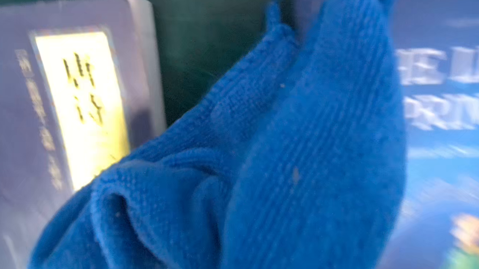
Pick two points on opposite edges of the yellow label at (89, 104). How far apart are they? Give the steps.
Actual size ≈ 2.9 cm
Edges: (56, 113), (120, 96)
Size in the image = sqrt((120 - 56)^2 + (113 - 96)^2) = 66 px
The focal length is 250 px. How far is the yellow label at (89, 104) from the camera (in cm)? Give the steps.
Distance from the camera = focal length * actual size / size in the image = 250 * 2.9 / 66 = 11.0 cm
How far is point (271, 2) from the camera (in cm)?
10.7
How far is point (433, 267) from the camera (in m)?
0.111
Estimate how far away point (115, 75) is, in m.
0.102
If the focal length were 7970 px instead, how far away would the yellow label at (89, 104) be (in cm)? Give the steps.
Distance from the camera = focal length * actual size / size in the image = 7970 * 2.9 / 66 = 350.2 cm
